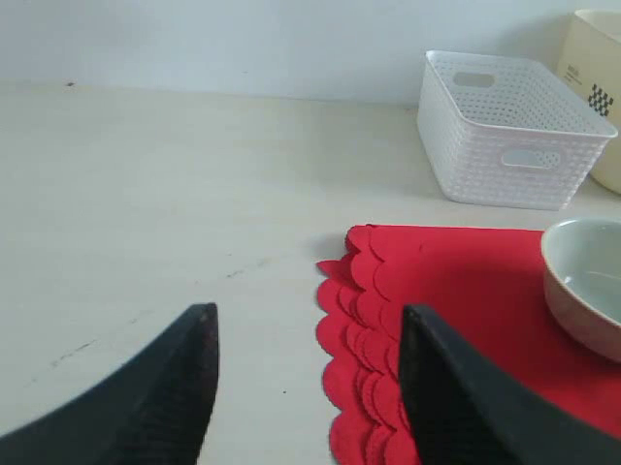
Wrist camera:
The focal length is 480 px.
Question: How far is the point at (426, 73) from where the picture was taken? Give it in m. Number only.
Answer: 0.574

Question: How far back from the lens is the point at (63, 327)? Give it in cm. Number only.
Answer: 32.5

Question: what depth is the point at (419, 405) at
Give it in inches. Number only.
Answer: 4.1

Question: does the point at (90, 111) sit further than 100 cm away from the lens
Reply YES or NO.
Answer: NO

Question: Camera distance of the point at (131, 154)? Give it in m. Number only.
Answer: 0.512

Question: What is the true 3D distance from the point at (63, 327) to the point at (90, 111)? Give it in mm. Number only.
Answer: 342

